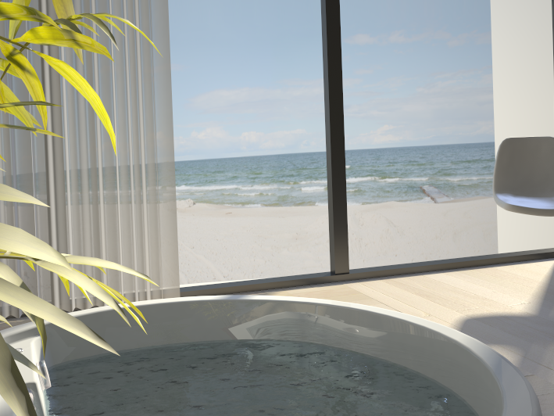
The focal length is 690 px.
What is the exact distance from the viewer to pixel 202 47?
13.4m

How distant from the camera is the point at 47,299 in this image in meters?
2.87

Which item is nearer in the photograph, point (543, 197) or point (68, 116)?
point (68, 116)

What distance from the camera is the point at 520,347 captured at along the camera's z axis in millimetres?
2446

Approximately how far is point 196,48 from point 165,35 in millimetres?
10741

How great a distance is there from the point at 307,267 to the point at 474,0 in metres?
6.33

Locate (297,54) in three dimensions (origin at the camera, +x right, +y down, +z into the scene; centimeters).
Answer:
(41, -308, 1372)

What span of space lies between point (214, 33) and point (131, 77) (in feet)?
35.6

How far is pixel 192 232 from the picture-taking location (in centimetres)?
1371

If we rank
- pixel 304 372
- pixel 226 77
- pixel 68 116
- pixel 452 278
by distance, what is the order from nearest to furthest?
pixel 304 372
pixel 68 116
pixel 452 278
pixel 226 77

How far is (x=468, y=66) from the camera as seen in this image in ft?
45.8

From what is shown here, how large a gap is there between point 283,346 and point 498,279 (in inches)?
56.4

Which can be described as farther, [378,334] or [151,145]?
[151,145]

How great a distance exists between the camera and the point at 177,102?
13.3 metres

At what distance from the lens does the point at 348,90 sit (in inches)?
548

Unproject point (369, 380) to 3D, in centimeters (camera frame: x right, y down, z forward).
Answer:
(27, 50, 212)

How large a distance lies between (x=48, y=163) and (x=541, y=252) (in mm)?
2627

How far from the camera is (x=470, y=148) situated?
14160 millimetres

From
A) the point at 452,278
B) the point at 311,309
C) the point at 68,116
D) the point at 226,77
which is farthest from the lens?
the point at 226,77

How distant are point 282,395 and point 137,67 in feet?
5.05

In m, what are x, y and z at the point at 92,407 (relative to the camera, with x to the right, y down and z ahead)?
(-0.51, 0.55, 1.95)

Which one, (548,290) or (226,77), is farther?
(226,77)

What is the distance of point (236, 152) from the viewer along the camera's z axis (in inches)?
541
